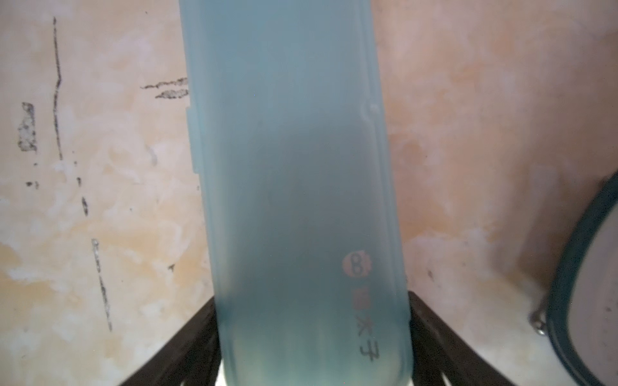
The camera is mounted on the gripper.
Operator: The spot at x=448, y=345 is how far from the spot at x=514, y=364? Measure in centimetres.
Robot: 5.6 centimetres
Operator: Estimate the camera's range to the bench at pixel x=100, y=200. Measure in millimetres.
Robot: 105 millimetres
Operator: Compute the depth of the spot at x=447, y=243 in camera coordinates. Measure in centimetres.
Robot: 9.5 centimetres
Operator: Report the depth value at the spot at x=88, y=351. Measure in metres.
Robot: 0.104 metres
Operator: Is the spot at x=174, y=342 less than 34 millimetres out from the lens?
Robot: no
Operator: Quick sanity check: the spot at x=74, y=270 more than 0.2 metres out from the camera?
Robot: no
